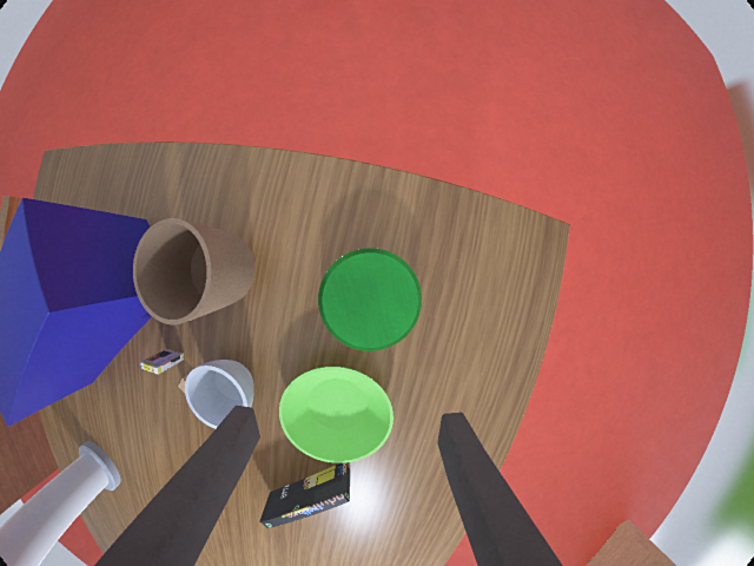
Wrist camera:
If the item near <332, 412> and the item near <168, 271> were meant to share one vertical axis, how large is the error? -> 0.175m.
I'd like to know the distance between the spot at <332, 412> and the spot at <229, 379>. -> 0.111m.
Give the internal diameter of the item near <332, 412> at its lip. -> 0.099m.
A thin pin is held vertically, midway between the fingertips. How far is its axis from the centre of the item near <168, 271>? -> 0.142m.
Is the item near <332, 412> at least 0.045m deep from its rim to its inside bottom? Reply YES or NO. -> NO.
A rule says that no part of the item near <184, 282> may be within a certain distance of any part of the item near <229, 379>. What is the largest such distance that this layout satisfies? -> 0.045m.
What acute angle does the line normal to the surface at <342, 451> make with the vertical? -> 59 deg.
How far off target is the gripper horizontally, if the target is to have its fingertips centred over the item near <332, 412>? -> 0.075m.
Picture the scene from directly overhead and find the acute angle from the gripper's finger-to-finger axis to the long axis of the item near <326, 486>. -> 33 deg.
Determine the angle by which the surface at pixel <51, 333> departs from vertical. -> 0 deg.
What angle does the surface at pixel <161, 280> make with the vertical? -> 1 deg.
